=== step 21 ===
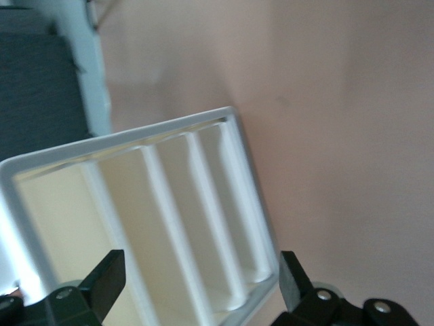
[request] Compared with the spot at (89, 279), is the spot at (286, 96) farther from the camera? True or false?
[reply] true
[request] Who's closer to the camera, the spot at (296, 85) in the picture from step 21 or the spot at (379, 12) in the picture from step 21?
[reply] spot at (379, 12) in the picture from step 21
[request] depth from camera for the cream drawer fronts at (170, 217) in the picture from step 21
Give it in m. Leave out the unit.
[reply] 0.303
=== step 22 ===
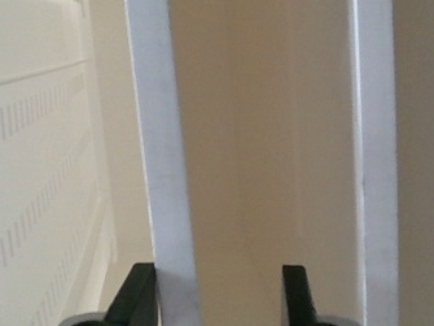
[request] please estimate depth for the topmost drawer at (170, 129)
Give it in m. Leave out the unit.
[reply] 0.142
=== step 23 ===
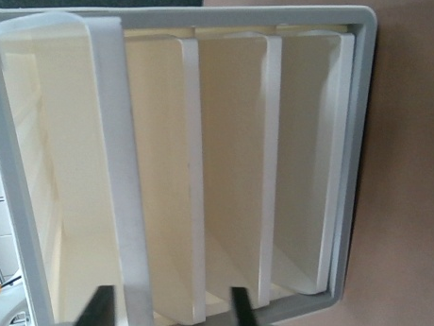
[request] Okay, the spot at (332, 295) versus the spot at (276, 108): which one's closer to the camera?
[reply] spot at (276, 108)
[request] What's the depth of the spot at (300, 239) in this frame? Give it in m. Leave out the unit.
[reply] 0.401
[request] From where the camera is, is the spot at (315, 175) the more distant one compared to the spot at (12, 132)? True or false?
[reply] true
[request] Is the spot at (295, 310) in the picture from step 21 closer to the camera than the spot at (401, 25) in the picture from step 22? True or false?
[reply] true
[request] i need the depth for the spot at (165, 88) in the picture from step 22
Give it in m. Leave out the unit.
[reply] 0.139
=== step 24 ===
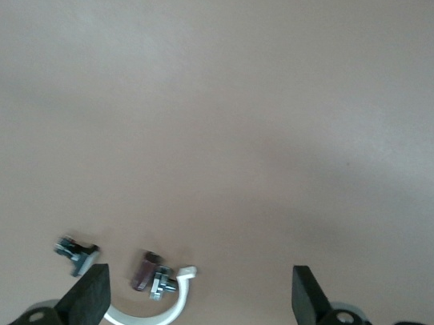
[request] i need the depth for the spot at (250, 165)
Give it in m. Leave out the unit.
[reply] 0.490
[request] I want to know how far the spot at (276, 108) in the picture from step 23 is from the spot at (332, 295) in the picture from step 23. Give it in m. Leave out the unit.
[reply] 0.207
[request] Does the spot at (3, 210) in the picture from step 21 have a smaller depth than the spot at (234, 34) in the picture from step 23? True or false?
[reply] true
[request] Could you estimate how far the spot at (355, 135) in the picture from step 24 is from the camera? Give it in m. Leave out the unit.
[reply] 0.476
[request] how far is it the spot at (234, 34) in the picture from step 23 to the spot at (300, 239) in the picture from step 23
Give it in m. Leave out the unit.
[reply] 0.230
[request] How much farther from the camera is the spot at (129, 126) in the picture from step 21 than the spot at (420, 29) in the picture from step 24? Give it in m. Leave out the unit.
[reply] 0.190
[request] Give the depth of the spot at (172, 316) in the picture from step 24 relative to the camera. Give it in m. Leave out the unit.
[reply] 0.529
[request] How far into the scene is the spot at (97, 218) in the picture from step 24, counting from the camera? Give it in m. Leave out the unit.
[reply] 0.515
